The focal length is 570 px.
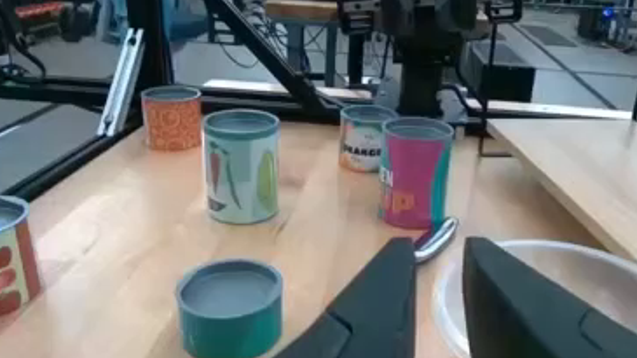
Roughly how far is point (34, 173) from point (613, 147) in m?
0.593

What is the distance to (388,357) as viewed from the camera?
61 millimetres

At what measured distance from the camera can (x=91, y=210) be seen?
0.527 meters

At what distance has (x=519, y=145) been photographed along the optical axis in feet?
1.865

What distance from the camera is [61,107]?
0.852 m

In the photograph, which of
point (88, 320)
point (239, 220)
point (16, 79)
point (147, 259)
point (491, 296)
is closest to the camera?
point (491, 296)

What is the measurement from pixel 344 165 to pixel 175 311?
28.4cm

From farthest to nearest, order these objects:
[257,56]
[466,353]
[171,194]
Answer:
[257,56], [171,194], [466,353]

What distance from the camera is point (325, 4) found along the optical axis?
1.900 meters

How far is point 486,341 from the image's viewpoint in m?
0.087

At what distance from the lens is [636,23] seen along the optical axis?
12.215 ft

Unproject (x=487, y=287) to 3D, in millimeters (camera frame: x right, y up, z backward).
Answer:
(26, -17, -85)

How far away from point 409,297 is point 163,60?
0.758 metres

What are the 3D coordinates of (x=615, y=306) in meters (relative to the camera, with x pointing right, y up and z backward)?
(0.197, -0.085, -0.353)

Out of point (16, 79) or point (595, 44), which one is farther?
point (595, 44)

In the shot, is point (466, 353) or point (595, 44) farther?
point (595, 44)

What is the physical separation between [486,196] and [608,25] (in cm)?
391.8

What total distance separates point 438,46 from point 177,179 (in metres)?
0.340

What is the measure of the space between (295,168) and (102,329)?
0.956 ft

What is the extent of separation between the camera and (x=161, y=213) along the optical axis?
0.521 m

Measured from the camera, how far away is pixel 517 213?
52.6cm

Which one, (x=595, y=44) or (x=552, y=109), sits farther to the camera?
(x=595, y=44)

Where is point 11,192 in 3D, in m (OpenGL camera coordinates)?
(-0.278, -0.013, -0.555)
